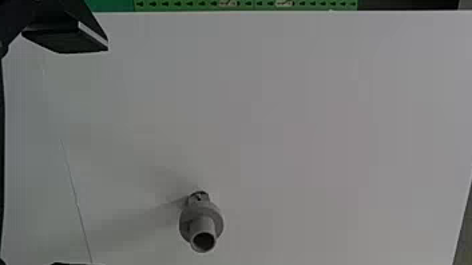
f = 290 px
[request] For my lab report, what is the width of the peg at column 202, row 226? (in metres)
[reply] 0.064 m.
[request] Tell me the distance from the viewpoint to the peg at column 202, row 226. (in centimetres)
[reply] 41.0 cm.
